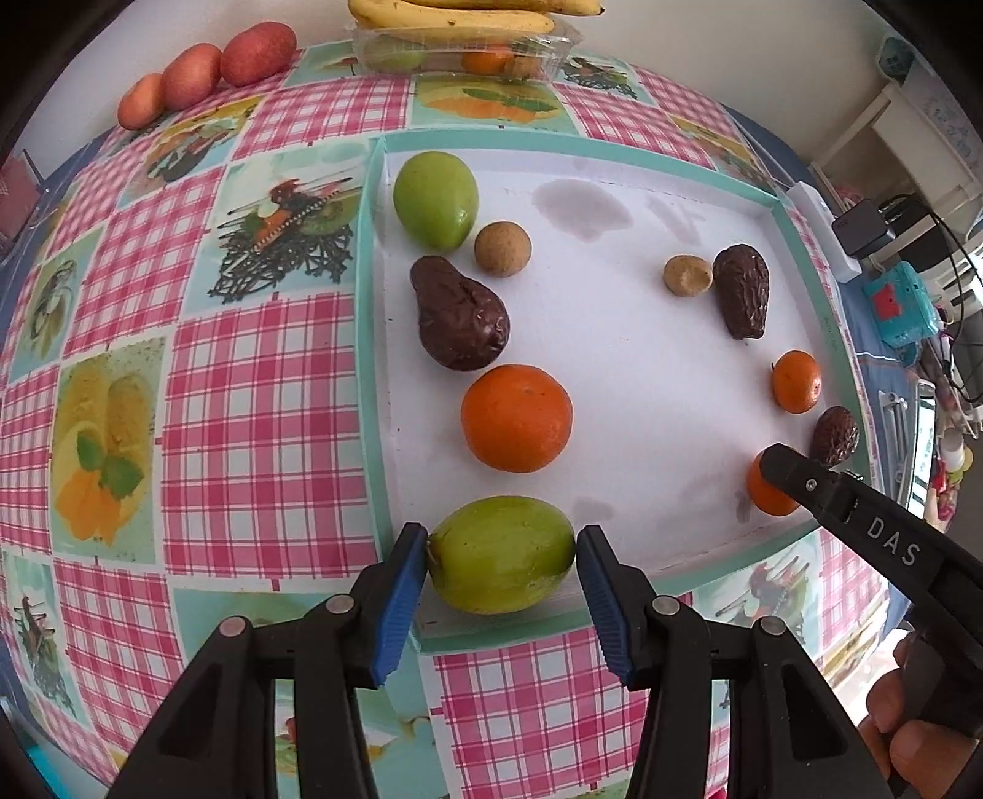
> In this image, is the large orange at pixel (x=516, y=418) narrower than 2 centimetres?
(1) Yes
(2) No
2
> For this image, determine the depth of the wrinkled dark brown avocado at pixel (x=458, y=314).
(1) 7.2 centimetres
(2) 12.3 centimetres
2
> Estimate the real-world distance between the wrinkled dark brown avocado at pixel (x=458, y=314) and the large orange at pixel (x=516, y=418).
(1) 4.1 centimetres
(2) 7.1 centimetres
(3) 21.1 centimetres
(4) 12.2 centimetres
1
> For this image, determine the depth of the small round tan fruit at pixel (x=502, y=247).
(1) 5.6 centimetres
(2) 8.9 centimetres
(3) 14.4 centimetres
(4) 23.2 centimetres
3
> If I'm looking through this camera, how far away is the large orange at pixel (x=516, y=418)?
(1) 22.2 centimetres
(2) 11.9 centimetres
2
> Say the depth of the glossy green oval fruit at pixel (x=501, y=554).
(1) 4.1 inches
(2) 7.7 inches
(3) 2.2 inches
1
